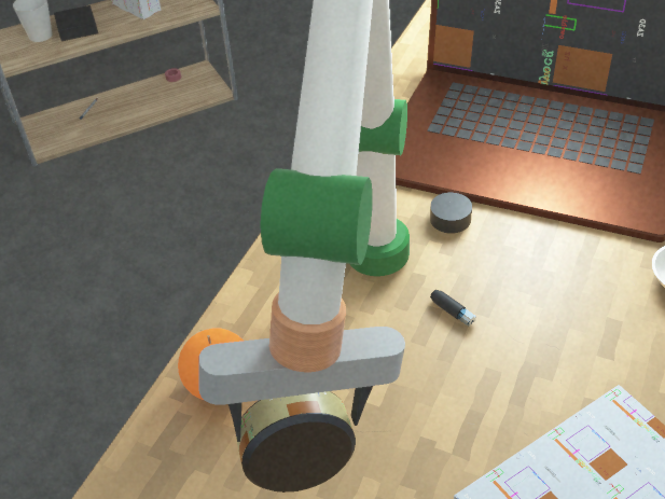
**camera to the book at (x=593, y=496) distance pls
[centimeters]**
75.8

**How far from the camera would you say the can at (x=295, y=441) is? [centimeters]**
64.6

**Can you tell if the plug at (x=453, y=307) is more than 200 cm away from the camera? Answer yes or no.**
no

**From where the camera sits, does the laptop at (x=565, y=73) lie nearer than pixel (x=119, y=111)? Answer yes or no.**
yes

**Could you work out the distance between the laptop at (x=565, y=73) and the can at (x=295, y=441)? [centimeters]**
70.9

